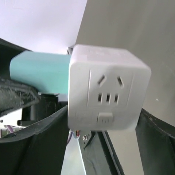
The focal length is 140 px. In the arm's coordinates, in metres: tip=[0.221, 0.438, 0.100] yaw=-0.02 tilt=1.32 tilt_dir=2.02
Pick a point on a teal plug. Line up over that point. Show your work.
Teal plug: pixel (40, 76)
Going straight down, the gripper lands at: (102, 108)
Gap right in the image ≈ 0.018 m, ignoring height (the point only appears left of the landing spot because of the viewpoint)
Gap up in the image ≈ 0.020 m
Image right, in the arm's axes = (cos(yaw), sin(yaw)) = (cos(-0.02), sin(-0.02)) = (1.000, -0.020)
Image up, in the arm's axes = (-sin(yaw), cos(yaw)) = (0.020, 1.000)
Move = gap right · image right + gap up · image up = 0.018 · (1.000, -0.020) + 0.020 · (0.020, 1.000) = (0.018, 0.020) m
New position = tip + move = (0.221, 0.438) + (0.018, 0.020) = (0.239, 0.458) m
Length of the move = √(0.018² + 0.020²) = 0.027 m
Already lined up (within 0.02 m)? 0.027 ≥ 0.02, so no
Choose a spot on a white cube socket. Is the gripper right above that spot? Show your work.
White cube socket: pixel (104, 87)
Going straight down, the gripper lands at: (102, 108)
Gap right in the image ≈ 0.044 m
Gap up in the image ≈ 0.012 m
Image right, in the arm's axes = (cos(yaw), sin(yaw)) = (cos(-0.02), sin(-0.02)) = (1.000, -0.020)
Image up, in the arm's axes = (-sin(yaw), cos(yaw)) = (0.020, 1.000)
Move = gap right · image right + gap up · image up = 0.044 · (1.000, -0.020) + 0.012 · (0.020, 1.000) = (0.044, 0.011) m
New position = tip + move = (0.221, 0.438) + (0.044, 0.011) = (0.265, 0.449) m
Length of the move = √(0.044² + 0.011²) = 0.045 m
Lined up (within 0.02 m)? 0.045 ≥ 0.02, so no
